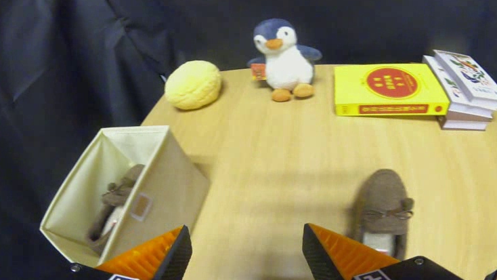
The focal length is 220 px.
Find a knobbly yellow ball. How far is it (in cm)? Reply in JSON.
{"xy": [193, 84], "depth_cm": 54.2}
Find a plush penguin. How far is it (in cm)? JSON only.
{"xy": [284, 60], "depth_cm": 48.4}
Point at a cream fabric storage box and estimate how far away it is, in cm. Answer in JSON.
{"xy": [165, 185], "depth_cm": 29.8}
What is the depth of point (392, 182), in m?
0.269
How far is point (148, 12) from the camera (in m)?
0.724
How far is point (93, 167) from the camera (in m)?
0.366
